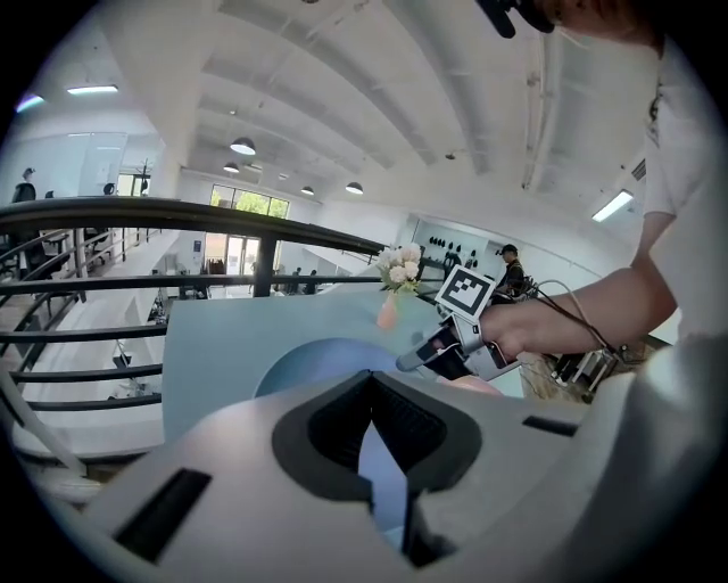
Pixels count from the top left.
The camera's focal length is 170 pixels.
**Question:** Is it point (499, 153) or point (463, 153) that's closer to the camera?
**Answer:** Point (499, 153)

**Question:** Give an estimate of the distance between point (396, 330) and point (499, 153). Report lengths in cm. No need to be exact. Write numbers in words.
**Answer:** Four hundred forty centimetres

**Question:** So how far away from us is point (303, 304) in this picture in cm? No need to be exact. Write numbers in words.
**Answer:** Fifty-eight centimetres

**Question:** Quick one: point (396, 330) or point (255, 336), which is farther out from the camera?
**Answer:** Point (396, 330)

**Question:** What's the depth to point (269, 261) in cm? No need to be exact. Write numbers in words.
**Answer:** Fifty-nine centimetres

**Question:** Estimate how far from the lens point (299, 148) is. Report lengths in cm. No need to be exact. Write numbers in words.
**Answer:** Four hundred fifty-seven centimetres

